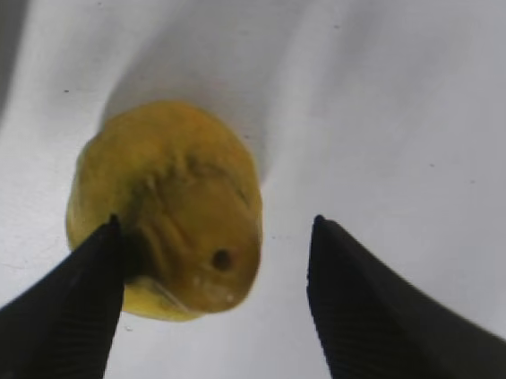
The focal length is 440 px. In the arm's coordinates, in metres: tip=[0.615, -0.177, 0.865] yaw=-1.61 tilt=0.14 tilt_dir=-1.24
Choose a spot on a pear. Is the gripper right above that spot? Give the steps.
Pear: at (167, 211)
Spot straight below the gripper: (217, 250)
Gap right in the picture ≈ -0.013 m
Gap up in the picture ≈ 0.014 m
Picture right, in the arm's axes = (cos(yaw), sin(yaw)) = (cos(-1.61), sin(-1.61)) = (-0.039, -0.999)
Picture up, in the arm's axes = (-sin(yaw), cos(yaw)) = (0.999, -0.039)
Move = gap right × picture right + gap up × picture up = -0.013 × (-0.039, -0.999) + 0.014 × (0.999, -0.039) = (0.014, 0.012) m
Goal = tip + move = (0.615, -0.177) + (0.014, 0.012) = (0.629, -0.165) m
Length of the move = √(0.014² + 0.012²) = 0.018 m
Lined up (within 0.02 m)? 0.018 < 0.02, so yes
